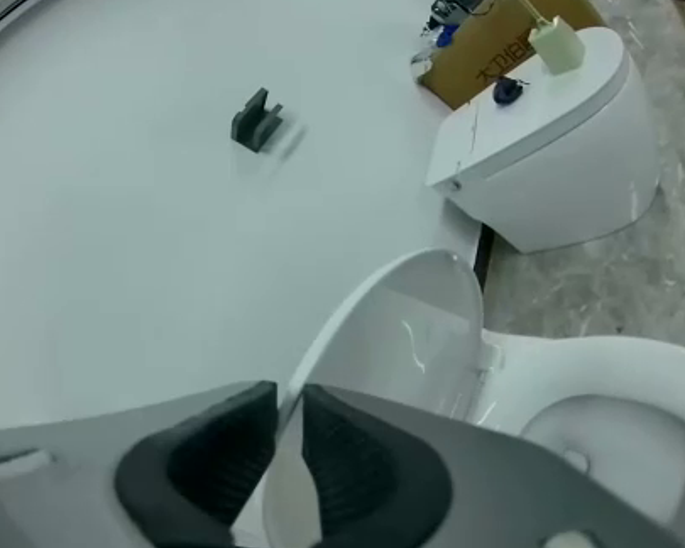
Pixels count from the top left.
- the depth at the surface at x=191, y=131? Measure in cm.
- It's 62.5 cm away.
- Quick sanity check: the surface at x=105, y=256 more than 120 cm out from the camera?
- No.
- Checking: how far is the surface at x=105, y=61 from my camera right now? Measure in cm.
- It's about 48.3 cm away.
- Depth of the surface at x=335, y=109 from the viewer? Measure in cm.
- Roughly 85.9 cm from the viewpoint.
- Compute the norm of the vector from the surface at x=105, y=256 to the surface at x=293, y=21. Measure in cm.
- That's roughly 125.1 cm.
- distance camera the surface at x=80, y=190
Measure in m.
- Estimated at 0.466 m.
